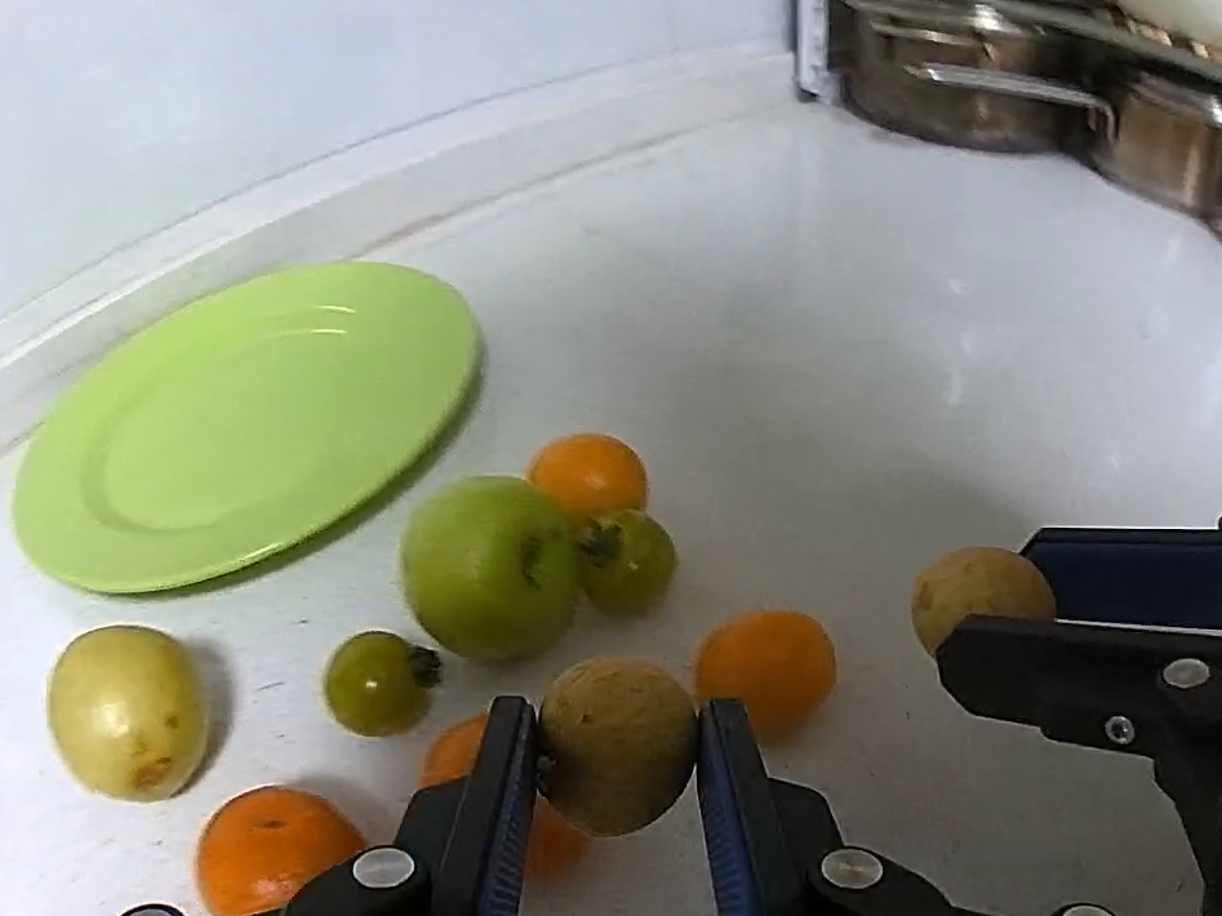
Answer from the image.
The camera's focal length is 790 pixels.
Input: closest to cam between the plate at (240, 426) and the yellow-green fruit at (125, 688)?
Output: the yellow-green fruit
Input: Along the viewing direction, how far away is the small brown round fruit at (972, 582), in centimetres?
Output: 13.4 cm
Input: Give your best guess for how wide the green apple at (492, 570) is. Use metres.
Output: 0.046 m
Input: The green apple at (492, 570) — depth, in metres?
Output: 0.195 m
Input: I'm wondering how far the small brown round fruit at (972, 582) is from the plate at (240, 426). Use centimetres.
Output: 28.9 cm
